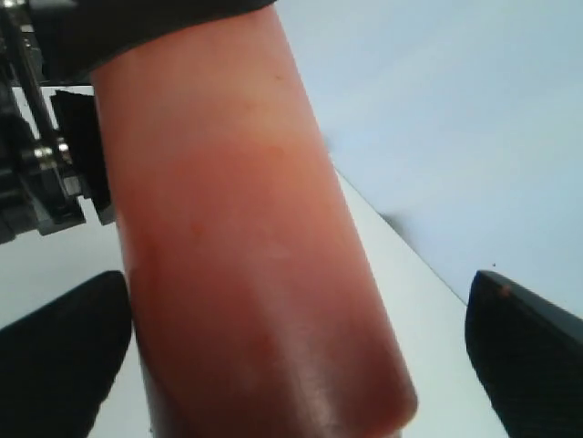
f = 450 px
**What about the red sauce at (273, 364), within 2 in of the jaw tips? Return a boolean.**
true

